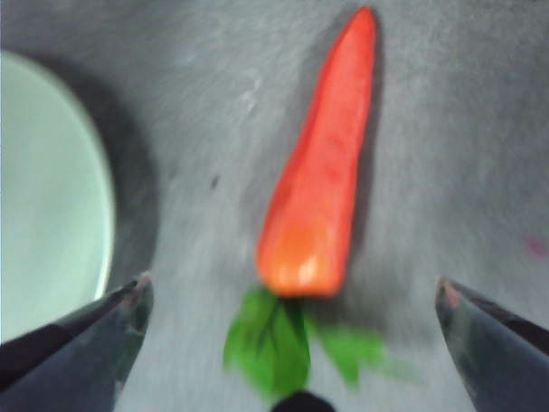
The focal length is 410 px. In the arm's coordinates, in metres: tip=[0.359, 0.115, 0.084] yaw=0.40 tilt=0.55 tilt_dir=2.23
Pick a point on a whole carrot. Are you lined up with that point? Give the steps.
Whole carrot: at (304, 241)
Going straight down, the gripper lands at: (309, 285)
Offset right in the picture ≈ -0.002 m
Offset up in the picture ≈ 0.017 m
Picture right, in the arm's axes = (cos(yaw), sin(yaw)) = (cos(0.40), sin(0.40)) = (0.921, 0.389)
Picture up, in the arm's axes = (-sin(yaw), cos(yaw)) = (-0.389, 0.921)
Move = offset right × picture right + offset up × picture up = -0.002 × (0.921, 0.389) + 0.017 × (-0.389, 0.921) = (-0.008, 0.015) m
Target = tip + move = (0.359, 0.115) + (-0.008, 0.015) = (0.351, 0.130) m
Length of the move = √((-0.008)² + 0.015²) = 0.017 m
Lined up (within 0.02 m)? 0.017 < 0.02, so yes
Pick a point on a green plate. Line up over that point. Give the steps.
Green plate: at (57, 189)
Going straight down, the gripper lands at: (309, 285)
Offset right in the picture ≈ -0.147 m
Offset up in the picture ≈ 0.049 m
Picture right, in the arm's axes = (cos(yaw), sin(yaw)) = (cos(0.40), sin(0.40)) = (0.921, 0.389)
Picture up, in the arm's axes = (-sin(yaw), cos(yaw)) = (-0.389, 0.921)
Move = offset right × picture right + offset up × picture up = -0.147 × (0.921, 0.389) + 0.049 × (-0.389, 0.921) = (-0.154, -0.012) m
Target = tip + move = (0.359, 0.115) + (-0.154, -0.012) = (0.205, 0.103) m
Length of the move = √((-0.154)² + (-0.012)²) = 0.154 m
Lined up before moving (within 0.02 m)? 0.154 ≥ 0.02, so no
